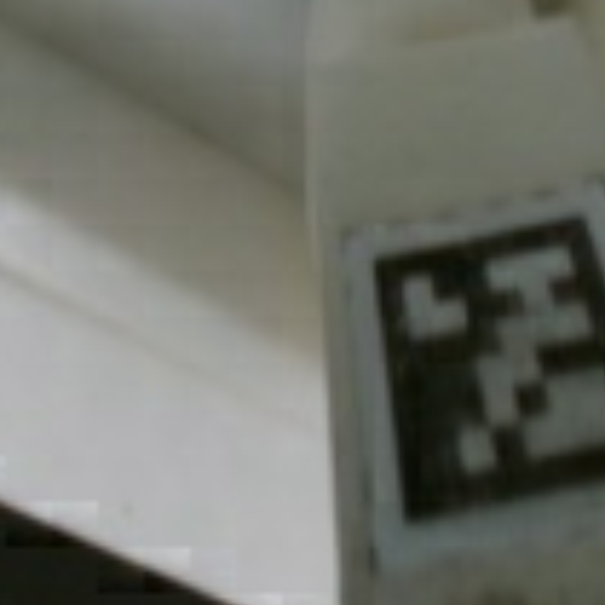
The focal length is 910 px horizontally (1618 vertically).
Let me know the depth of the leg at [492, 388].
7.6 centimeters
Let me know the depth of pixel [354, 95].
10.3 centimeters
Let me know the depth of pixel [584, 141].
9.1 centimeters
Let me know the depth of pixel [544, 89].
9.7 centimeters
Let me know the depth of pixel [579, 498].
6.9 centimeters
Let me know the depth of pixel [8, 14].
13.9 centimeters
